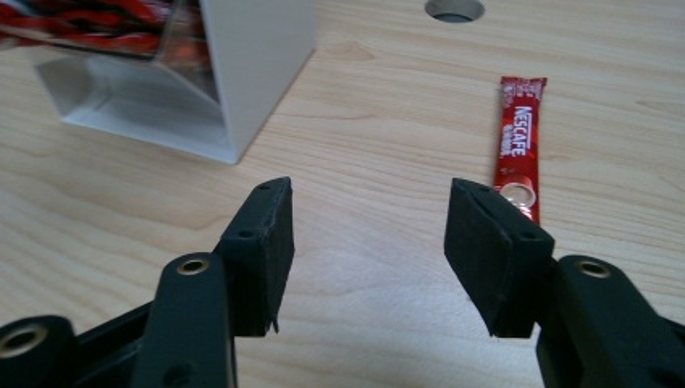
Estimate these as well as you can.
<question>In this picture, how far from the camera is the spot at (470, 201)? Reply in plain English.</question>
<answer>Somewhere near 9.0cm.</answer>
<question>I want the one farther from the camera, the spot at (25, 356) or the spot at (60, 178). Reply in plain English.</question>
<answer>The spot at (60, 178) is further.</answer>
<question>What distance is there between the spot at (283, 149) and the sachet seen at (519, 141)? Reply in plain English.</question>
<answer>Just about 13.5cm.</answer>
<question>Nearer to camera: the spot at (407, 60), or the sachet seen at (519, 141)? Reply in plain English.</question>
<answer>Should be the sachet seen at (519, 141).</answer>
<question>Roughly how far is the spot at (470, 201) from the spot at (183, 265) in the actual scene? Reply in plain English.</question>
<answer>I'd say 6.9cm.</answer>
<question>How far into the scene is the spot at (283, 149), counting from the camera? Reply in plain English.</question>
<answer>Maybe 20.9cm.</answer>
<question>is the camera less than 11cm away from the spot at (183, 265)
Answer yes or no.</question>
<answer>yes</answer>
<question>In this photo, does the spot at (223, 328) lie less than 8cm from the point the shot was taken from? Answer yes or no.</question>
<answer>yes</answer>
